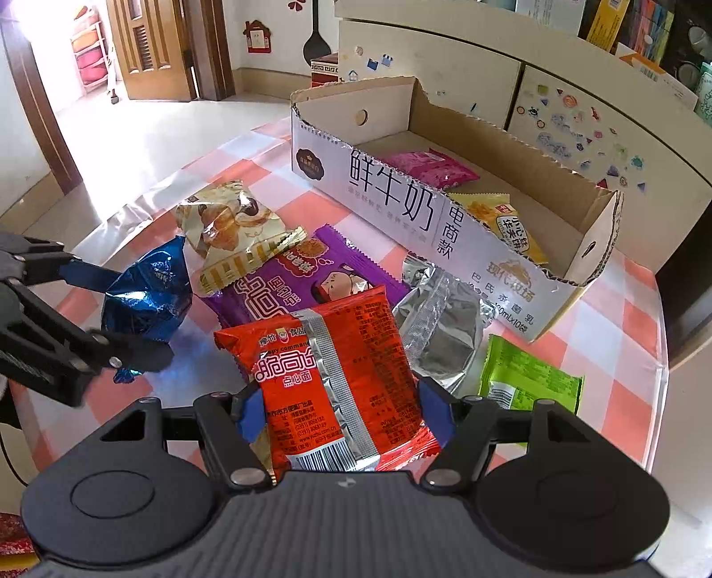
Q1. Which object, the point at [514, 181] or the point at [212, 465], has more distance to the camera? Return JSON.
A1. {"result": "point at [514, 181]"}

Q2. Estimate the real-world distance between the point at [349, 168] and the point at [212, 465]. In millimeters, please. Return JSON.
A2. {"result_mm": 243}

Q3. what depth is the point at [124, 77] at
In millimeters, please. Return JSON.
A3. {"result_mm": 1258}

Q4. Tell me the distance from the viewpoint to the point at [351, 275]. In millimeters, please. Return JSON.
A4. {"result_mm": 213}

